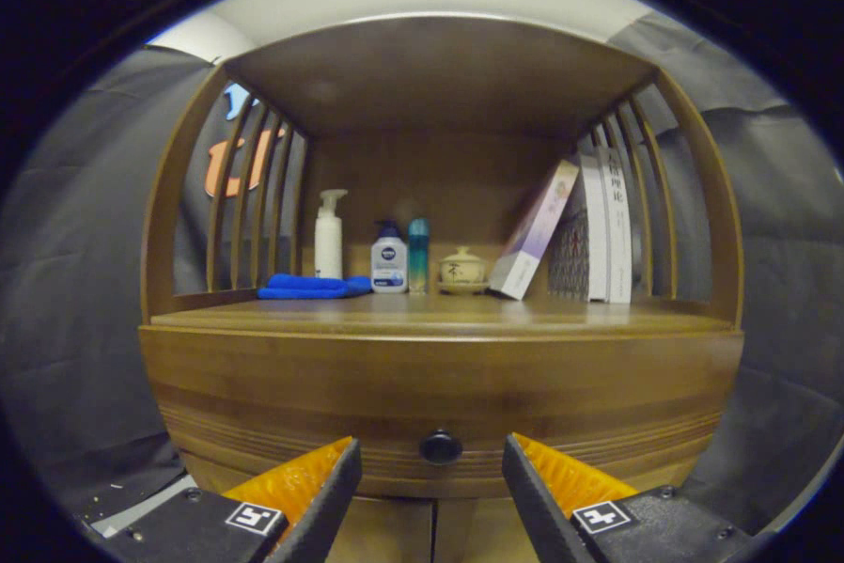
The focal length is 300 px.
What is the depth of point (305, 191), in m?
0.499
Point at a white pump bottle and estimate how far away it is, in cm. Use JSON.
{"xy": [329, 234], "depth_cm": 44.3}
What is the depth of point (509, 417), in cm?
18.5
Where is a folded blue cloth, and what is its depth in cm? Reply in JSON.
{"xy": [314, 286], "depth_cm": 38.9}
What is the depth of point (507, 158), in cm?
48.1
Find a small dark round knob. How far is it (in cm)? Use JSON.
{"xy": [441, 445], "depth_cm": 17.6}
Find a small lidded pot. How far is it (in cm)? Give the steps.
Location: (462, 270)
Endpoints: (439, 269), (486, 271)
Span in the image = sqrt((486 - 439)^2 + (271 - 269)^2) = 47 px
True span ≈ 7.3 cm
Depth = focal length * true span / span in the image = 300 * 7.3 / 47 = 46.6 cm
